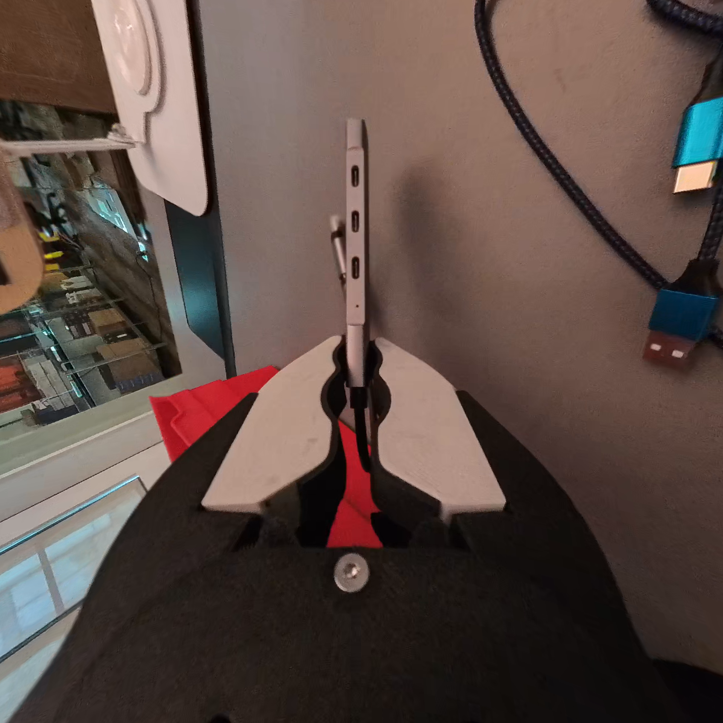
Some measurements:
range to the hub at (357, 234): 11.3 centimetres
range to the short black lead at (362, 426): 12.0 centimetres
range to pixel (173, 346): 313.8 centimetres
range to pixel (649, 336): 10.5 centimetres
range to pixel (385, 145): 14.7 centimetres
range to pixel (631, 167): 9.7 centimetres
